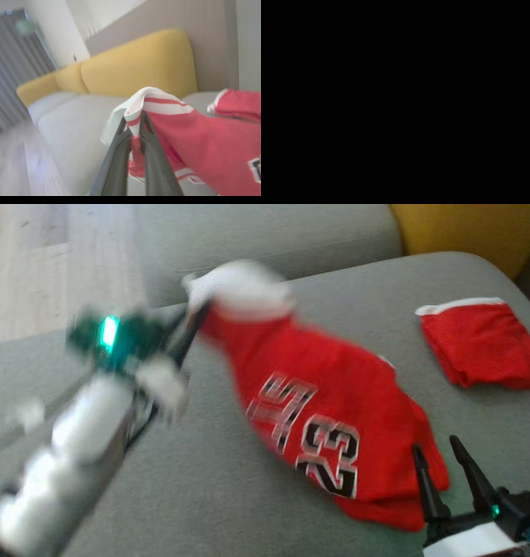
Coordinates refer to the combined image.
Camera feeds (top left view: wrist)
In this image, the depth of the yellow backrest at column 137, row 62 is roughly seventy-seven centimetres.
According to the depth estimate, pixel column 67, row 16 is one hundred sixty-five centimetres from the camera.
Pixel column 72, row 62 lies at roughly two hundred twenty-nine centimetres from the camera.
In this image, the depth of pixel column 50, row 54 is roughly two hundred ninety-five centimetres.
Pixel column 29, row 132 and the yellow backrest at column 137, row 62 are two hundred ten centimetres apart.
